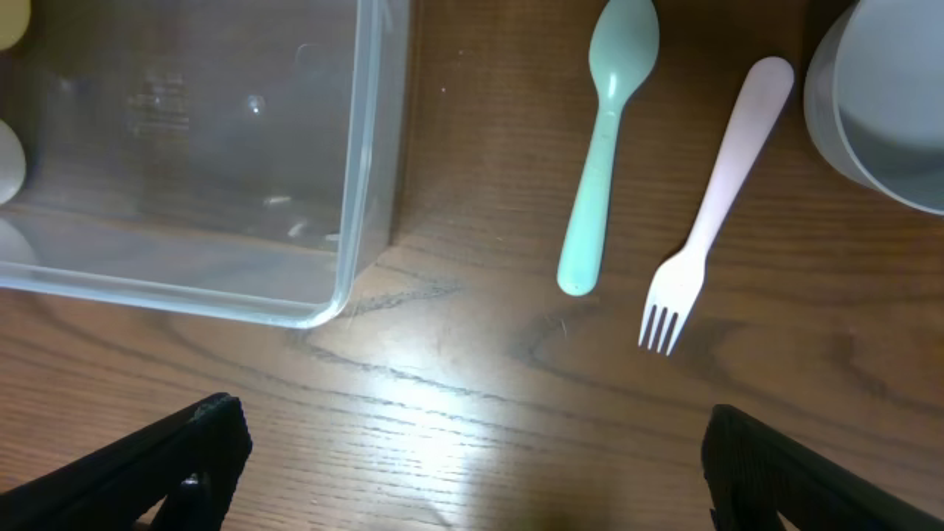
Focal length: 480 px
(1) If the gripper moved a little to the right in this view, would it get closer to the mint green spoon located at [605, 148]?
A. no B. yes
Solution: B
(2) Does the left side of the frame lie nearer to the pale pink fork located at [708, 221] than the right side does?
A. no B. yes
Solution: A
